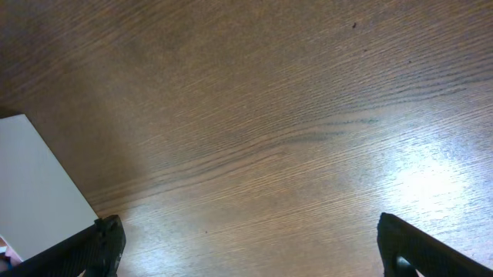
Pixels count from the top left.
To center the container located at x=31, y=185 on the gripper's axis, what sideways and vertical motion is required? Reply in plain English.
In the gripper frame, pointing the fingers straight at the container located at x=31, y=185 calls for a shift of 234 mm to the left and 89 mm down.
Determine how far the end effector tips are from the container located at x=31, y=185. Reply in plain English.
Measured from the fingertips, the container located at x=31, y=185 is 293 mm away.
